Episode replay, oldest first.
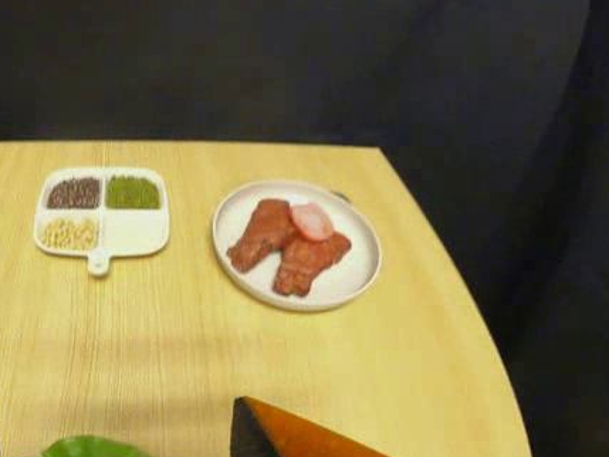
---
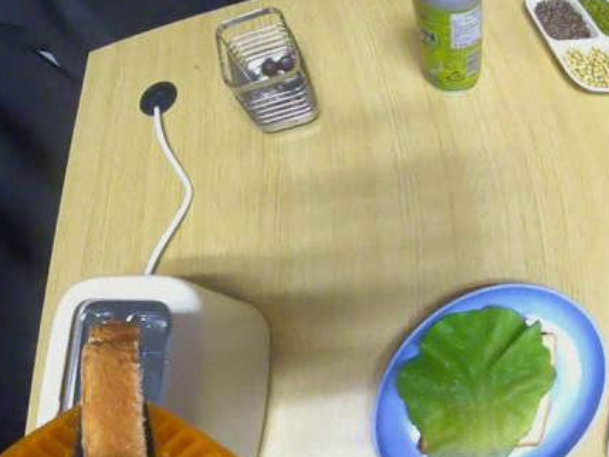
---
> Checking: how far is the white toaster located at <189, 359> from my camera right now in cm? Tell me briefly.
Estimated at 26.9 cm.
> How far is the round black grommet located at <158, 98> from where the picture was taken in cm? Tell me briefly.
57.7 cm or so.
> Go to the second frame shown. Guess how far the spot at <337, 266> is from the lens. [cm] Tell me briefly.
Estimated at 44.3 cm.
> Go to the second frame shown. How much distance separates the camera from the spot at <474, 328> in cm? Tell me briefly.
About 36.7 cm.
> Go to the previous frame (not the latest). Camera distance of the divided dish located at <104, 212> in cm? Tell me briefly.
About 51.4 cm from the camera.
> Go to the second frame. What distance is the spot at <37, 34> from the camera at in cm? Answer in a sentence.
The camera is 72.6 cm from the spot at <37, 34>.
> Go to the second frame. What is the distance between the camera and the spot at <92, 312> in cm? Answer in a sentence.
It's roughly 29.7 cm from the lens.
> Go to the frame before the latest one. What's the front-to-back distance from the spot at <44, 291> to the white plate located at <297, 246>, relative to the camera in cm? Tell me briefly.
10.8 cm, approximately.
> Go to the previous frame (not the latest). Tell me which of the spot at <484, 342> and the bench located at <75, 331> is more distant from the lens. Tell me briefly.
Farther: the spot at <484, 342>
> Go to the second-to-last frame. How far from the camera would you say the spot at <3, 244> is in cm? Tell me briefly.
Roughly 44.5 cm from the viewpoint.
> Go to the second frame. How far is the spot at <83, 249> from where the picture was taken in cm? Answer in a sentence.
The spot at <83, 249> sits about 52.5 cm away.
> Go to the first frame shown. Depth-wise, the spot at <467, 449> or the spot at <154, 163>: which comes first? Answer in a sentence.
I'd say the spot at <467, 449>.
